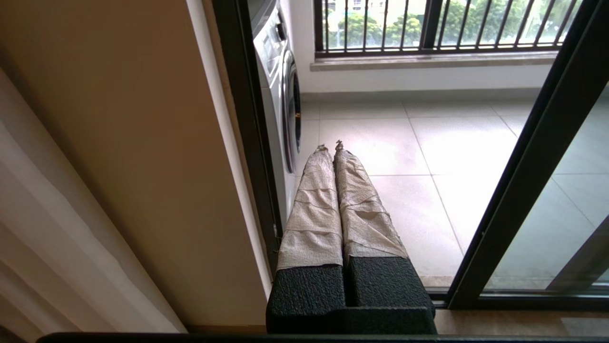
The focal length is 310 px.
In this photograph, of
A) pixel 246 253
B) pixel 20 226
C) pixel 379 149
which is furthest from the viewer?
pixel 379 149

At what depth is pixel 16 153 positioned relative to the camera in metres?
0.48

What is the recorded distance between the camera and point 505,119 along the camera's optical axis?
2.15 metres

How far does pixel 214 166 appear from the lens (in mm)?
600

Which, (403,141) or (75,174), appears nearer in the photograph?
(75,174)

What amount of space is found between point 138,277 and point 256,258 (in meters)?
0.30

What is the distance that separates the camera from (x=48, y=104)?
1.689ft

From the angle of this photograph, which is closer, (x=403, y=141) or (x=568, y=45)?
(x=568, y=45)

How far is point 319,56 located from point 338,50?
0.521ft

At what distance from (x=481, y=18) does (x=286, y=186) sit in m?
2.09

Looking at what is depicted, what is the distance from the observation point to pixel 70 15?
420mm

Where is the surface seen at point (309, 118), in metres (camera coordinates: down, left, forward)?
(-0.432, -0.043, 2.309)

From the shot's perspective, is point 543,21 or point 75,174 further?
point 543,21

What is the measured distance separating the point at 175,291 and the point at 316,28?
6.819 feet

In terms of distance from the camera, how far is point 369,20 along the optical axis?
230.9cm

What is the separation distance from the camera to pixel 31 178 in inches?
19.76

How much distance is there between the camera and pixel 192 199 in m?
0.67

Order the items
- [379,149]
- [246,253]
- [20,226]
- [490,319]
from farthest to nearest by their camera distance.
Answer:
[379,149], [490,319], [246,253], [20,226]

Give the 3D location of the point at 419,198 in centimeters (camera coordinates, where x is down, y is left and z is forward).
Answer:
(12.1, -62.9, 168.7)

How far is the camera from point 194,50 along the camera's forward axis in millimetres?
447

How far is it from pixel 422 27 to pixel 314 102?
0.98 metres

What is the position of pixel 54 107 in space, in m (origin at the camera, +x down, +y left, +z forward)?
(-0.117, 0.421, 0.519)

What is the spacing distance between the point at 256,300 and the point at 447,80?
2.21 metres
